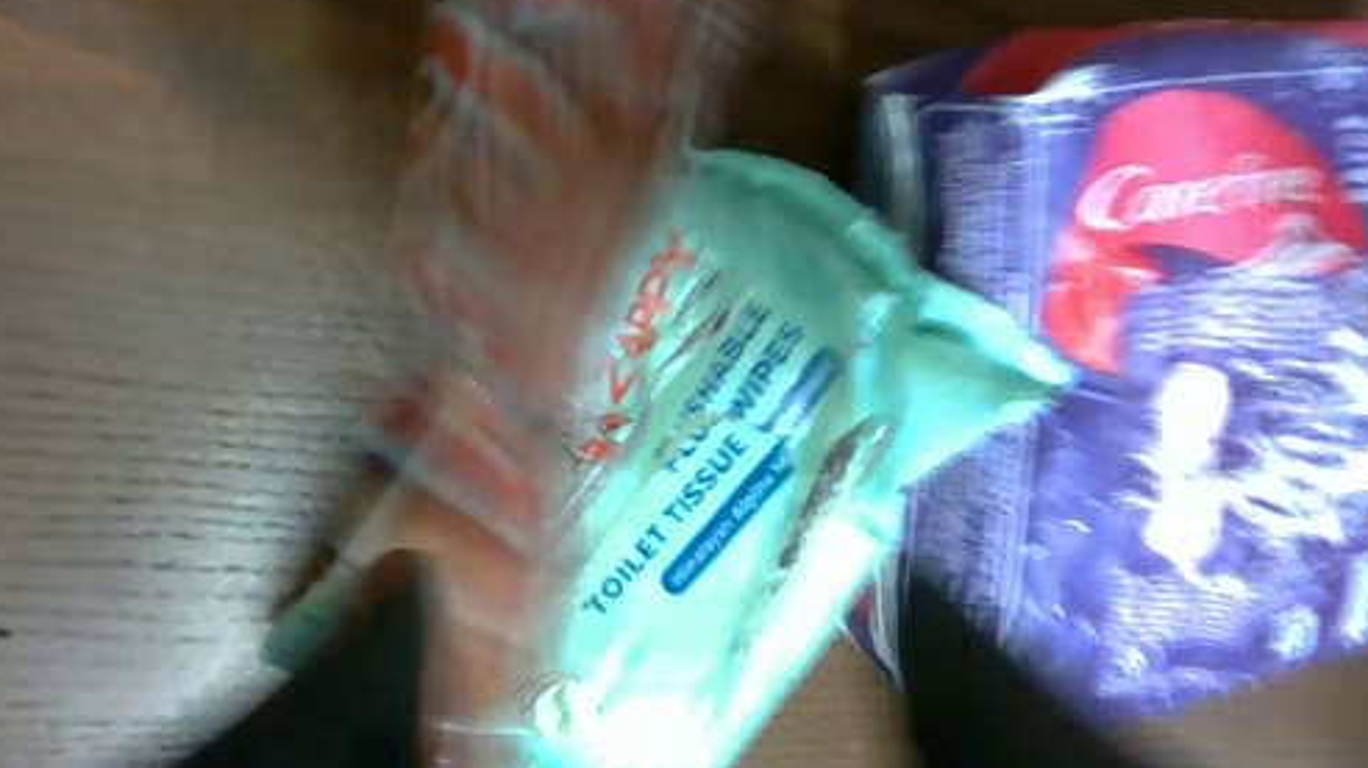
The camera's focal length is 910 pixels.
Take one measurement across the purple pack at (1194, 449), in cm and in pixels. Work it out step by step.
Physical size ≈ 11.7 cm
Opposite edges: (1189, 701), (1205, 23)
Size in the image = √((1205 − 1189)² + (701 − 23)²) = 678 px
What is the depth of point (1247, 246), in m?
0.135
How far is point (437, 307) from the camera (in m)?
0.157
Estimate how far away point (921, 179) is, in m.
0.143
